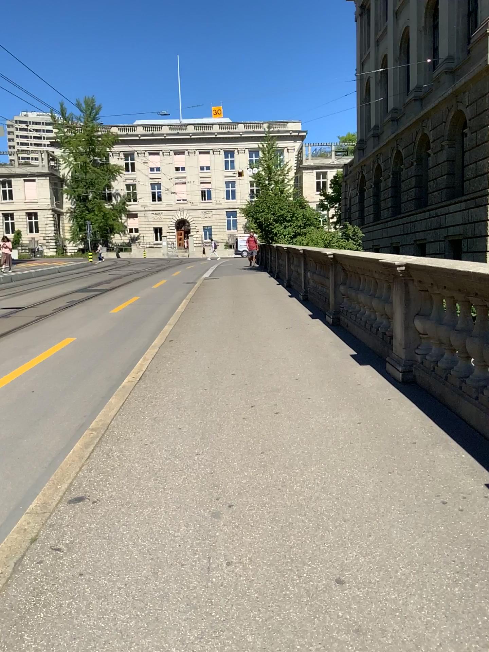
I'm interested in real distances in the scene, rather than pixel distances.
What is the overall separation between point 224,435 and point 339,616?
1777 millimetres

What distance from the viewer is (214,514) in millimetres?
2705

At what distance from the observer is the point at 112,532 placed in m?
2.59

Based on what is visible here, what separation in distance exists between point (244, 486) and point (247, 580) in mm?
834

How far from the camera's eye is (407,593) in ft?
6.66

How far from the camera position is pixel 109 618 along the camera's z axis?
200 centimetres

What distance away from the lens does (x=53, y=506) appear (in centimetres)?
287

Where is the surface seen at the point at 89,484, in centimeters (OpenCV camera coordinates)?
(-88, 90, 307)

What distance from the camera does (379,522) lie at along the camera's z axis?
2523 millimetres

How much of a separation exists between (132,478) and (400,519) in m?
1.48

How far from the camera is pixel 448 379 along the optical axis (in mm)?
3977

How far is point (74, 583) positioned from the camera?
2227 mm

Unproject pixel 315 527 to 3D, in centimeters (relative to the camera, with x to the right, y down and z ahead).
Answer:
(33, 94, 252)

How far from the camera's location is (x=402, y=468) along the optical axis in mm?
3039

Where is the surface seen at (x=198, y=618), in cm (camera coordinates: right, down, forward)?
(-17, 107, 198)
